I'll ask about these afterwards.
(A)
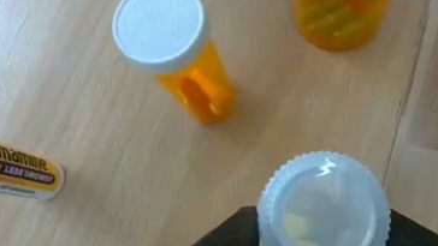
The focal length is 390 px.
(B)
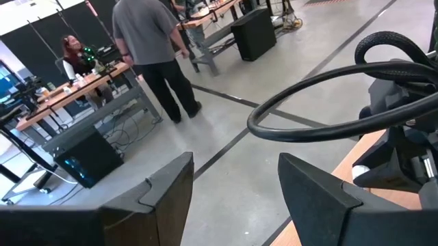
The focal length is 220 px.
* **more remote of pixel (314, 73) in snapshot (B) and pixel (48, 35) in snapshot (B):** pixel (48, 35) in snapshot (B)
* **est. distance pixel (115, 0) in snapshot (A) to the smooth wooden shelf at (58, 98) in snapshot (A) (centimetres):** 5.2
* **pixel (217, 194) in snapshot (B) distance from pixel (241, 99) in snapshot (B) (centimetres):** 133.5
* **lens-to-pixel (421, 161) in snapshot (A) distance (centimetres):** 28.0
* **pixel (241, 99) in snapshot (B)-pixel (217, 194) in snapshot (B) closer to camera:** pixel (217, 194) in snapshot (B)
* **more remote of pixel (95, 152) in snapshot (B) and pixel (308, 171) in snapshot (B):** pixel (95, 152) in snapshot (B)
